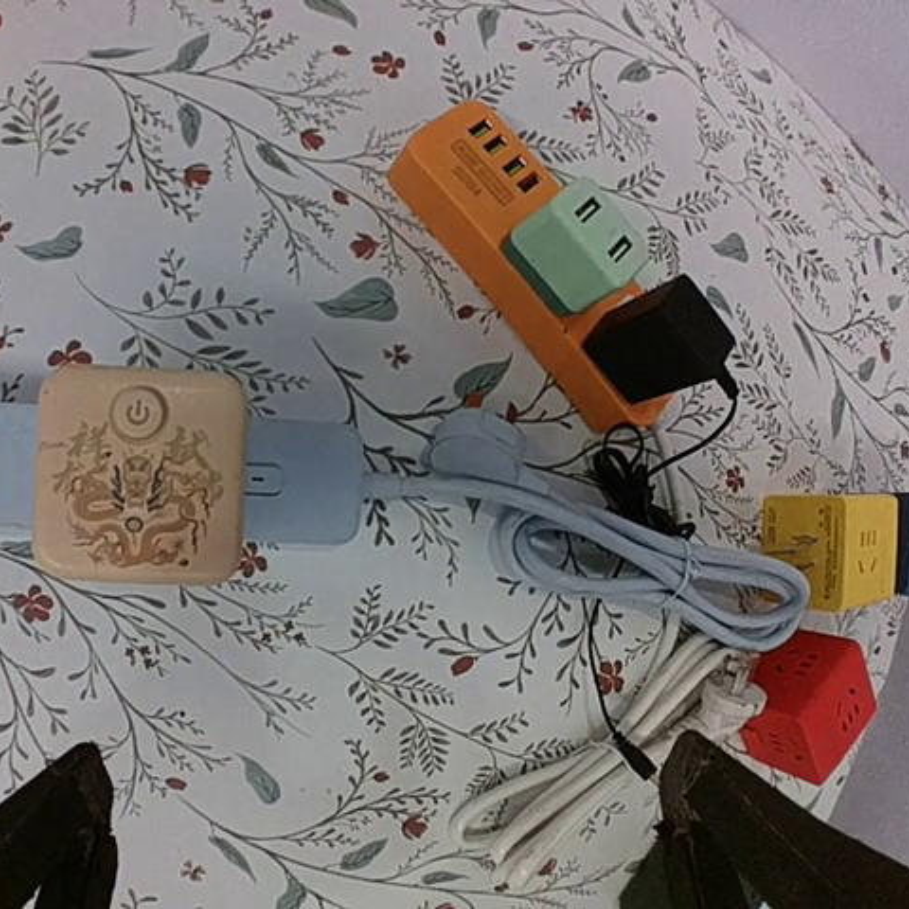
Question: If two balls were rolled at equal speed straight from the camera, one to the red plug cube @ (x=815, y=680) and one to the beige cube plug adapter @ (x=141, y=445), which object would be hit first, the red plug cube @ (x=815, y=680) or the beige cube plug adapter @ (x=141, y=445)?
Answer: the beige cube plug adapter

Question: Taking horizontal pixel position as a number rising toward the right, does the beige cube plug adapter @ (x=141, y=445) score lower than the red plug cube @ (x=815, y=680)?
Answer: yes

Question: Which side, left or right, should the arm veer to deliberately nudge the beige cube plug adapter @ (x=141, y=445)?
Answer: left

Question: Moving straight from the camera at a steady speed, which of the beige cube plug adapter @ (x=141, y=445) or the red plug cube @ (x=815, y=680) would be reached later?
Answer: the red plug cube

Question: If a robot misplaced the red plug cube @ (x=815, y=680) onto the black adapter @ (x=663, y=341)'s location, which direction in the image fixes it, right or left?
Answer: right

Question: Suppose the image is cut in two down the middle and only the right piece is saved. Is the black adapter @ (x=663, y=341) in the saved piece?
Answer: yes

